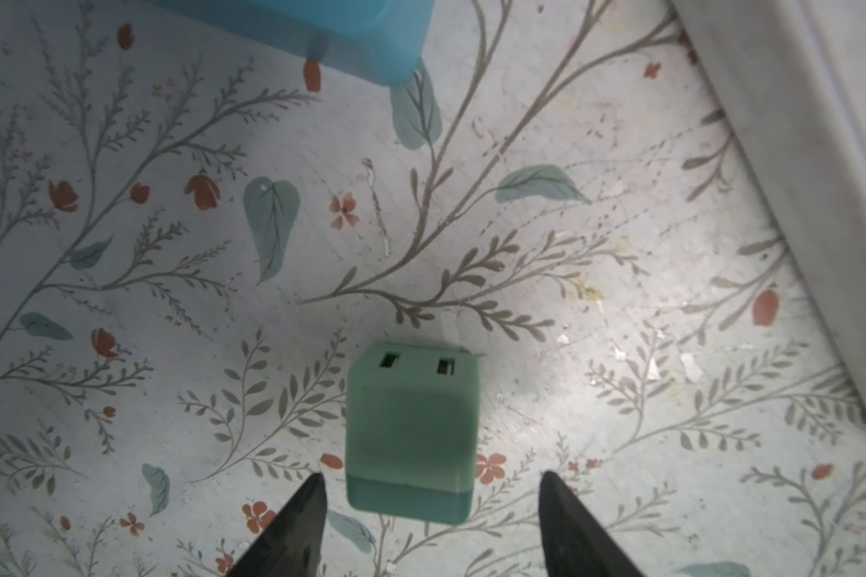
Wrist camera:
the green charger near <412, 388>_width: 39mm.
